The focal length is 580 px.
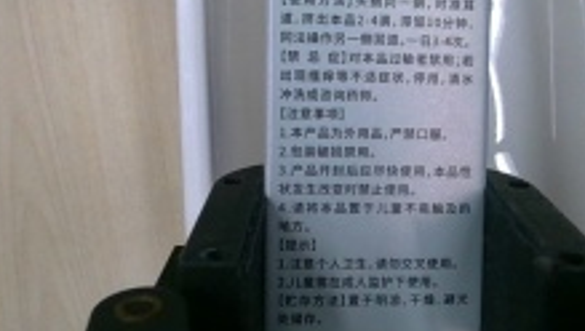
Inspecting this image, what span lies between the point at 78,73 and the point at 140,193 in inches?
2.54

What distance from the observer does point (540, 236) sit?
7.6cm

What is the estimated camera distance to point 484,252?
0.296 feet

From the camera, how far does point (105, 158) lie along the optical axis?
280 millimetres

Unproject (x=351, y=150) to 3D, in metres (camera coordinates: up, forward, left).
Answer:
(0.002, 0.091, -0.009)

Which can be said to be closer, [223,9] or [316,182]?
[316,182]

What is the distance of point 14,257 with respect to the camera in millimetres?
281

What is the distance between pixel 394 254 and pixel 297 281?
0.051 ft

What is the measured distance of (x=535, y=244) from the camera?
0.075 meters

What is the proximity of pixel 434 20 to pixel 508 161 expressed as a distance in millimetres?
201

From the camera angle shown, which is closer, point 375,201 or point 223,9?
point 375,201

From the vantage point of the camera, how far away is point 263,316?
90 millimetres

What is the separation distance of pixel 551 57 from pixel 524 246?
0.226m

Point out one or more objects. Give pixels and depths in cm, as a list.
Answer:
- narrow printed carton [375,113]: 9.1 cm

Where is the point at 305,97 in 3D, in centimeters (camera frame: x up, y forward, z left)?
(1.1, 9.1, -0.2)

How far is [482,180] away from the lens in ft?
0.299

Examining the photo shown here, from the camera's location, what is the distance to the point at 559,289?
0.070 m
